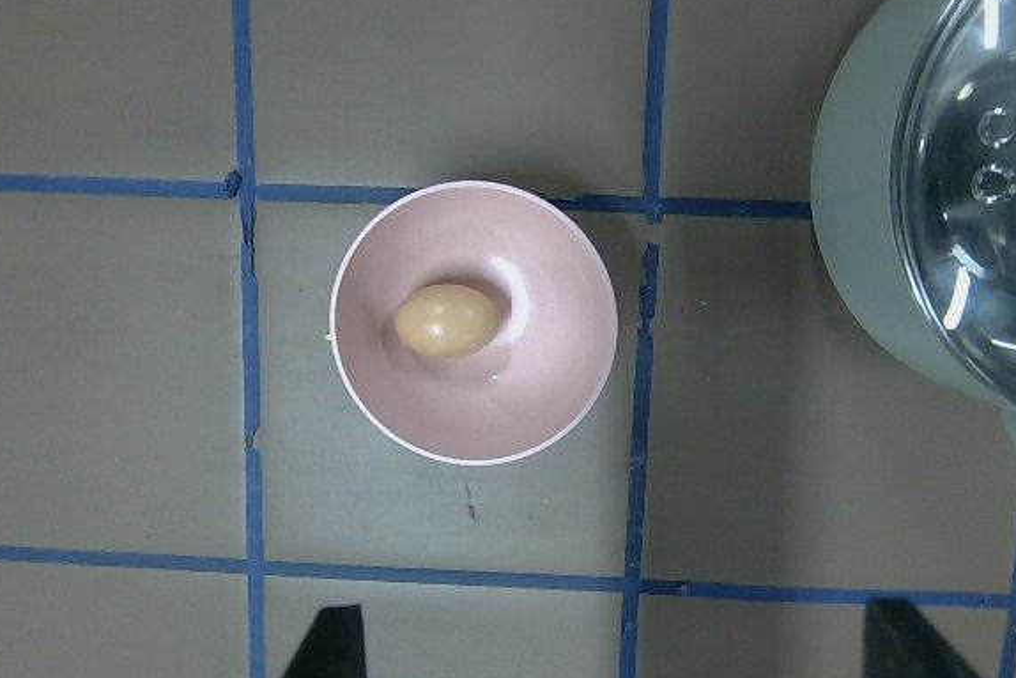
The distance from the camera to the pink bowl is 47.0 centimeters.
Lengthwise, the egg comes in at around 6.0 centimeters.
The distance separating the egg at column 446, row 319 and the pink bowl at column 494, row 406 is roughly 5.8 centimeters.
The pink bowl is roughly 14.8 centimeters across.
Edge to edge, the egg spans 4.1 centimeters.
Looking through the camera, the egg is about 45.4 centimeters away.
